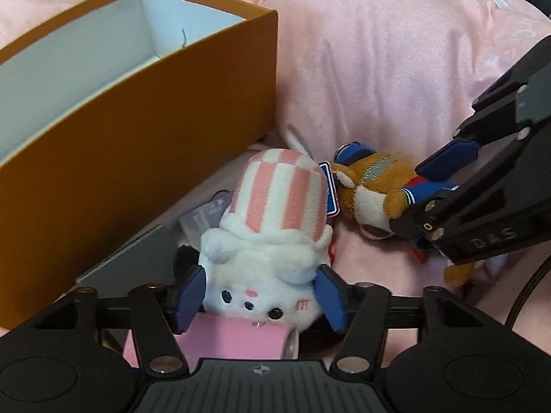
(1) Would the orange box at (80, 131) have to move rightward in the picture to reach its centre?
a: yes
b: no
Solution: a
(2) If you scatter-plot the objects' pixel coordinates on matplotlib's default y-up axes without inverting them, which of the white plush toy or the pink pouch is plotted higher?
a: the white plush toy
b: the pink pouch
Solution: b
